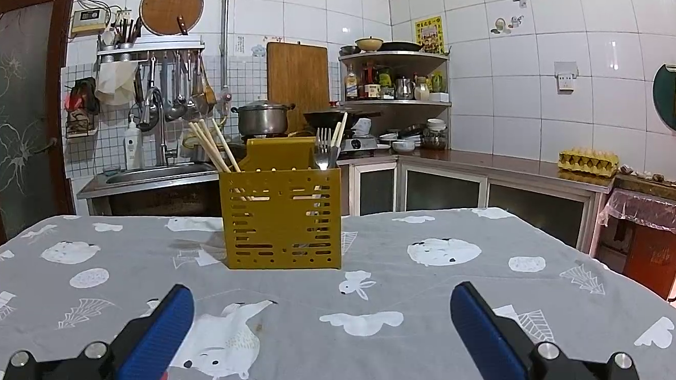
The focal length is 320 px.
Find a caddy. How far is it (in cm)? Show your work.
Location: (282, 219)
Opposite edges: (221, 203), (341, 202)
Size in pixels = sqrt((341 - 221)^2 + (203 - 202)^2) = 120 px
Actual size ≈ 15.0 cm
Distance = focal length * actual size / size in pixels = 320 * 15.0 / 120 = 40.0 cm
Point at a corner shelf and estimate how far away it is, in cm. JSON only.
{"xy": [396, 77], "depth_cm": 205.7}
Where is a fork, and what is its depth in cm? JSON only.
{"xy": [323, 149], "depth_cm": 44.4}
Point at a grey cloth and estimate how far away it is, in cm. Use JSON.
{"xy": [370, 368], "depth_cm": 21.6}
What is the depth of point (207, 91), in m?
1.545
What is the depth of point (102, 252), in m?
0.411
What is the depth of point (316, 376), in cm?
21.0
